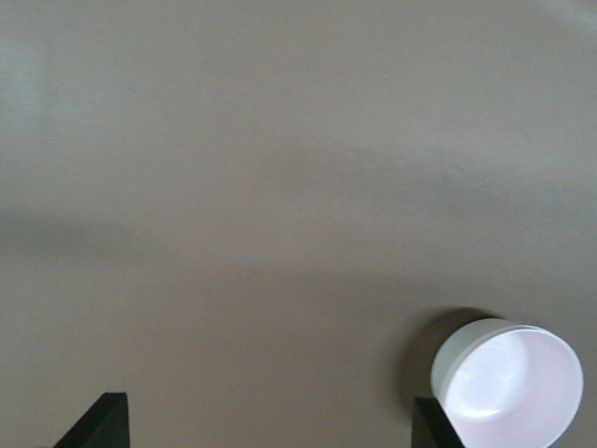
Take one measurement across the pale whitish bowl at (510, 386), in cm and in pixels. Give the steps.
Actual size ≈ 12.2 cm
Opposite edges: (471, 323), (550, 446)
Size in the image = √((550 - 471)² + (446 - 323)²) = 146 px
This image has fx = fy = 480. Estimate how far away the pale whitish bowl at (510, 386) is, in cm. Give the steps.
Distance = focal length × actual size / size in the image = 480 × 12.2 / 146 = 40.1 cm
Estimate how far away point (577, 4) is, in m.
0.367
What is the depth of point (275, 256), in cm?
37.1
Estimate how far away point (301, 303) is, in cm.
38.1
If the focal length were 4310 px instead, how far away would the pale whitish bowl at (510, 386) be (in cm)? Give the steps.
Distance = focal length × actual size / size in the image = 4310 × 12.2 / 146 = 360.2 cm
